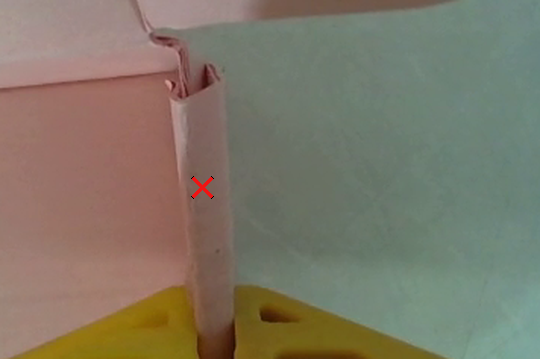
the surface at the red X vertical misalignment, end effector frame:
0.03 metres up
